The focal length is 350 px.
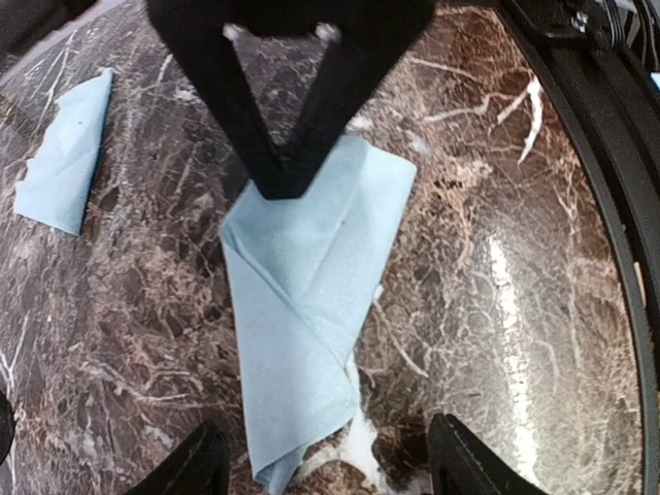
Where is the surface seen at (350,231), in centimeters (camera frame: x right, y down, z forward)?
(1.1, -0.7, 13.5)

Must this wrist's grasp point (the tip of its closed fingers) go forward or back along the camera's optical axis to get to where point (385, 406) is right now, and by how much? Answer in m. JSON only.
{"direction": "forward", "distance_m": 0.021}

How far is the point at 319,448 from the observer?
4.45 inches

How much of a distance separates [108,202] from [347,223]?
13.9 cm

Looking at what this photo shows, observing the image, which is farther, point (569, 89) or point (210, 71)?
point (569, 89)

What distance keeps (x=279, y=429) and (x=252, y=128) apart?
9.9 centimetres

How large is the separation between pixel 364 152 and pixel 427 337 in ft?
0.260

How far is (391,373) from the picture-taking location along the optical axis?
4.61 inches

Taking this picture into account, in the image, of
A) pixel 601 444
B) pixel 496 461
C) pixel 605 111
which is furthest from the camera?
pixel 605 111

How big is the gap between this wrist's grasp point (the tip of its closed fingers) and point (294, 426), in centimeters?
2.4

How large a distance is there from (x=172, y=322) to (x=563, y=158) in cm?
18.6

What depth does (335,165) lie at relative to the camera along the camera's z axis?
5.65 inches

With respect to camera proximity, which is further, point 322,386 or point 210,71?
point 322,386

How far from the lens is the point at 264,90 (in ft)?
0.579

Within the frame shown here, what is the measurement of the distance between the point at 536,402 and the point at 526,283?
1.74 inches

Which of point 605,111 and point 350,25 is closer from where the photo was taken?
point 350,25

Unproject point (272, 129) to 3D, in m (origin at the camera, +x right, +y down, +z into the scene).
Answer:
(-0.024, -0.058, 0.165)

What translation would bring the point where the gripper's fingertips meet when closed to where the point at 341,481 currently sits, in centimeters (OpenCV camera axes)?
(0.5, 2.8, 1.5)

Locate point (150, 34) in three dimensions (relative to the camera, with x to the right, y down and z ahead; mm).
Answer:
(-145, -182, 238)

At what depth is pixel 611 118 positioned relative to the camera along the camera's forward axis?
12.7 centimetres

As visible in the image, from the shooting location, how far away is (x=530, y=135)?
134 millimetres

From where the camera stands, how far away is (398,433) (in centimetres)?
10.9

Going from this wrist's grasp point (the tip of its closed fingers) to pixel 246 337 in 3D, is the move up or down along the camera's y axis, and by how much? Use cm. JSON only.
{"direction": "up", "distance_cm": 2.1}

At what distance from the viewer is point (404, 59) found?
164mm

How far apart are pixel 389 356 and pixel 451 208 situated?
0.061m

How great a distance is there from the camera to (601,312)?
10.4 centimetres

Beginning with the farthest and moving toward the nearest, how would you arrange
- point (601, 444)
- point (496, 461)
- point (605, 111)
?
point (605, 111), point (601, 444), point (496, 461)
